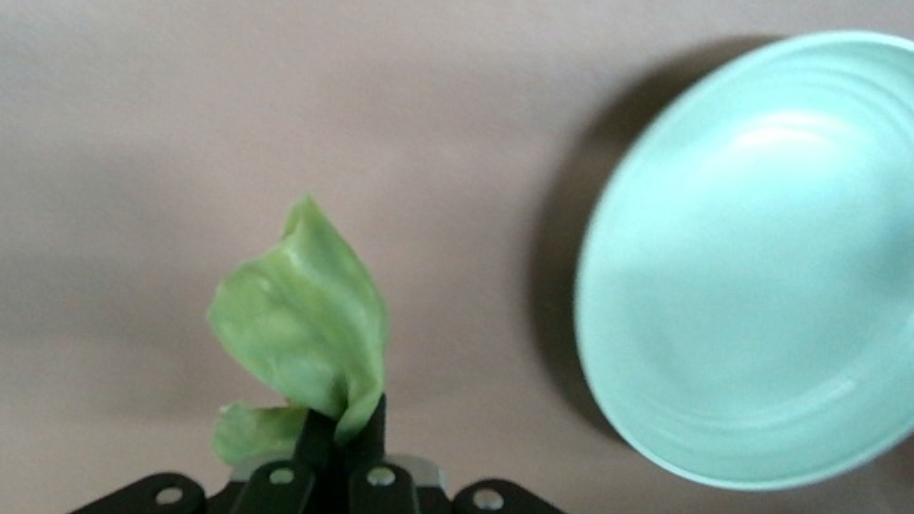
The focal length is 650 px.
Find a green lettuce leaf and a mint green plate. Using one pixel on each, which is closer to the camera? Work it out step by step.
Green lettuce leaf: pixel (299, 313), depth ≈ 13.0 cm
Mint green plate: pixel (745, 291), depth ≈ 27.7 cm
Depths: 13.0 < 27.7
Answer: green lettuce leaf
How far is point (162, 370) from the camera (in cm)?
26.0
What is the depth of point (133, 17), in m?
0.225
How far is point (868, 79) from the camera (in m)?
0.251
